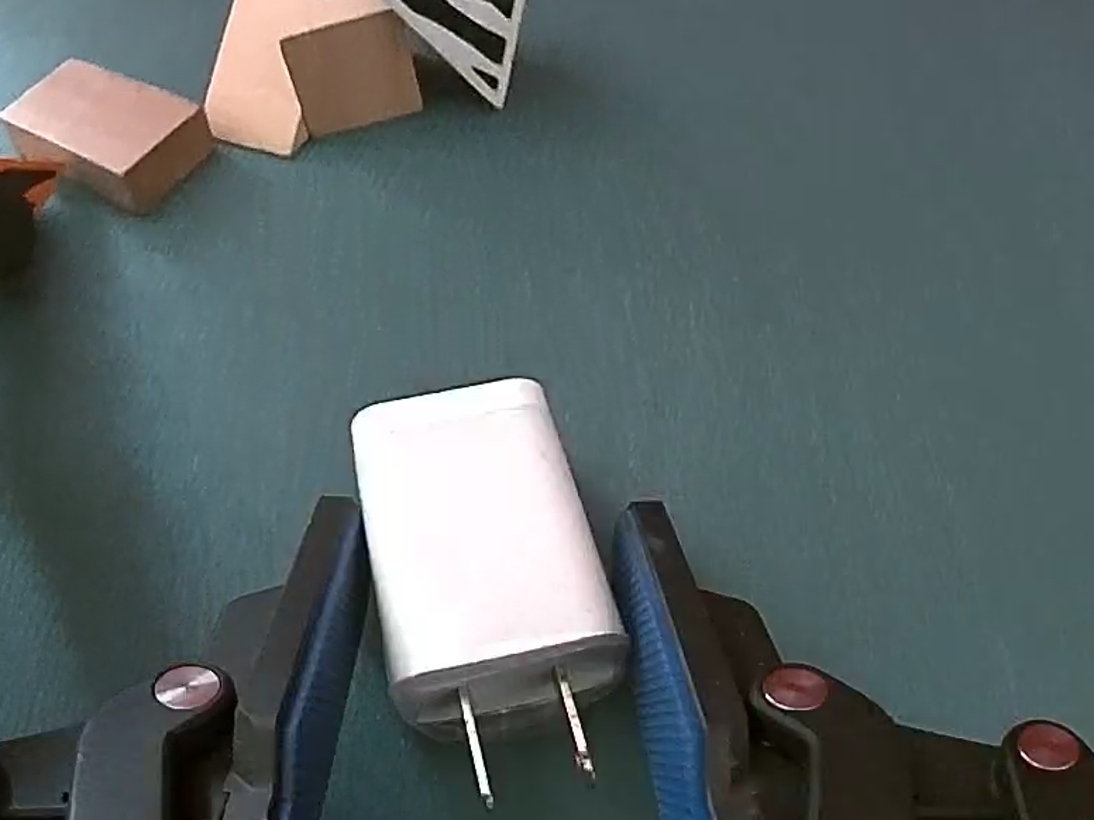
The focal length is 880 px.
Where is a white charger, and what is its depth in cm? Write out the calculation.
Location: (501, 622)
Endpoints: (380, 613), (602, 572)
Apparent size = √((602 − 380)² + (613 − 572)²) = 226 px
True size ≈ 2.8 cm
Distance from the camera = focal length × true size / apparent size = 880 × 2.8 / 226 = 10.9 cm
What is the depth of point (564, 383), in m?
0.153
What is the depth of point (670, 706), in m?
0.082
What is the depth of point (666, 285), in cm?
16.4
